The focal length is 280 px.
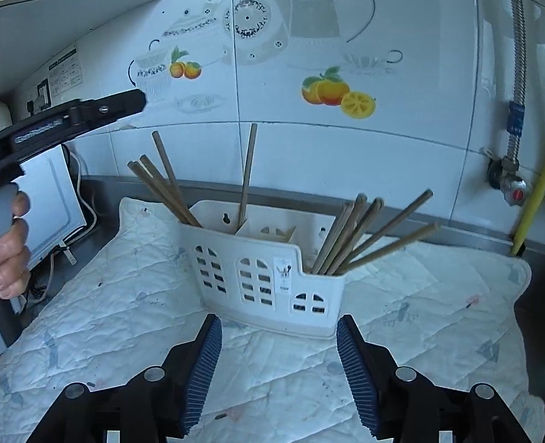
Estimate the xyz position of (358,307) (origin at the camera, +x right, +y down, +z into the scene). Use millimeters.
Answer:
(122, 119, 370)

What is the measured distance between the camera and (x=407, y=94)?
0.30m

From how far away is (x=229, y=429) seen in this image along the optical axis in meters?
0.23

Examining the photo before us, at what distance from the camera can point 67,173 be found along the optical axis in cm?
52.6

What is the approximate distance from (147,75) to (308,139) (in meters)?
0.31

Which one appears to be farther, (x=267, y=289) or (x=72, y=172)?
(x=72, y=172)

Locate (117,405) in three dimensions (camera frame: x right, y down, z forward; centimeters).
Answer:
(-4.5, 5.1, 5.9)

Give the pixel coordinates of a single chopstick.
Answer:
(247,173)

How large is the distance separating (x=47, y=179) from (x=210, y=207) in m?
0.44

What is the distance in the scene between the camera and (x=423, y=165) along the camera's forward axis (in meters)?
0.34

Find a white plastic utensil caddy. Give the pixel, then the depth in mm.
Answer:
(264, 268), 294 mm

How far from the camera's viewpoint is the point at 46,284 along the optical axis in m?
0.43

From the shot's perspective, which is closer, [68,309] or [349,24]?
[349,24]

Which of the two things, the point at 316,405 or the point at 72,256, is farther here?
the point at 72,256

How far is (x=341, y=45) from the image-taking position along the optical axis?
30.5 cm

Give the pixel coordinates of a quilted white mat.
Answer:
(140, 305)

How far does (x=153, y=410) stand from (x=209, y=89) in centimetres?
43.6

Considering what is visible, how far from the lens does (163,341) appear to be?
1.079 feet

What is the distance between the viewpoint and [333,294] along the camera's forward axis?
0.29 meters

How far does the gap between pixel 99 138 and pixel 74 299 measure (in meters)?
0.37
